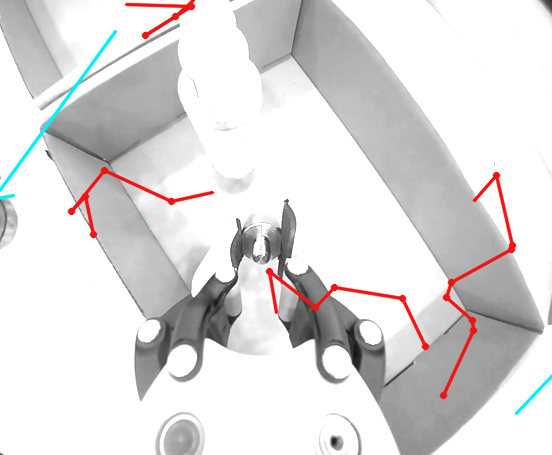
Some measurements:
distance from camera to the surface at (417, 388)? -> Around 15.7 centimeters.
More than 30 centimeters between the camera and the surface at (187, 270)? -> No.
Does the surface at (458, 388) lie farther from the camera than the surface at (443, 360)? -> No.
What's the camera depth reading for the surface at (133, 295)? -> Around 11.2 centimeters.
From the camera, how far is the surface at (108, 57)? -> Around 12.1 centimeters.
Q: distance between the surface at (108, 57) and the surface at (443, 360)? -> Around 34.1 centimeters.
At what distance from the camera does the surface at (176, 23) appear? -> Around 12.6 centimeters.
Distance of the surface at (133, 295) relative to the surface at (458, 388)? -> Around 23.5 centimeters.
